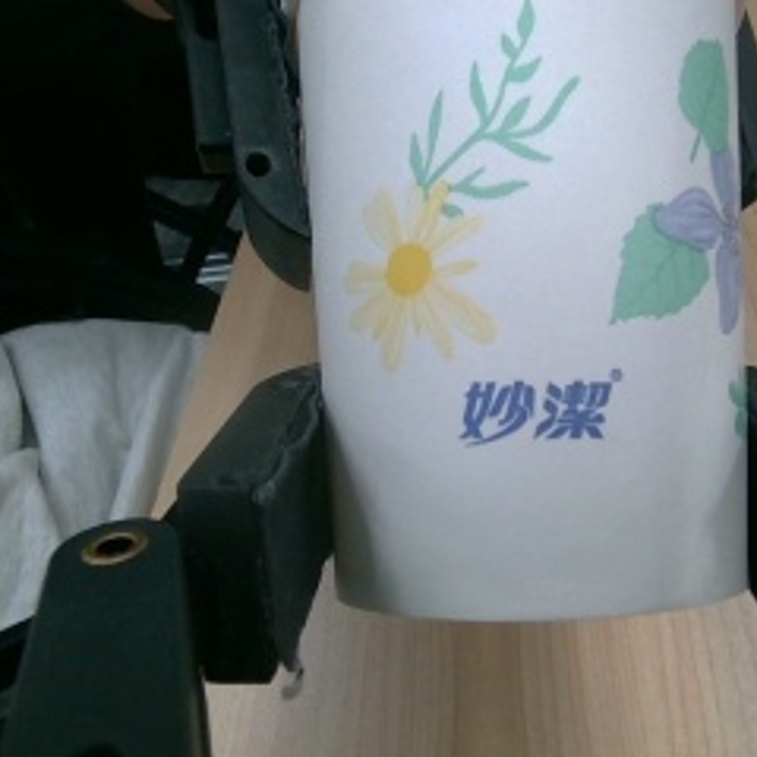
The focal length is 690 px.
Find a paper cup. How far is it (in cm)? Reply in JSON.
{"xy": [522, 130], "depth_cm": 7.1}
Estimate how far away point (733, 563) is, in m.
0.08
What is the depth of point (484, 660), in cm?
19.8
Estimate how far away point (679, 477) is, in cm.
7.6
